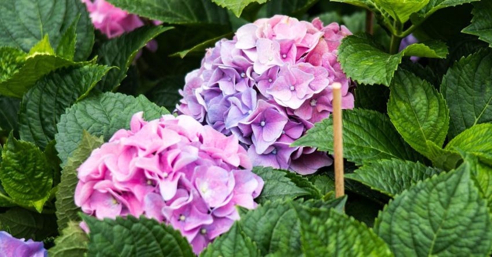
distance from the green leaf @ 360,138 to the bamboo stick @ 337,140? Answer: about 10 centimeters
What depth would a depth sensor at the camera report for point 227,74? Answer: about 81 centimeters
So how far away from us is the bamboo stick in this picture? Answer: about 68 centimeters
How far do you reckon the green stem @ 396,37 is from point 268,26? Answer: about 13 centimeters
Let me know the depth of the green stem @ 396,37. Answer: about 86 centimeters
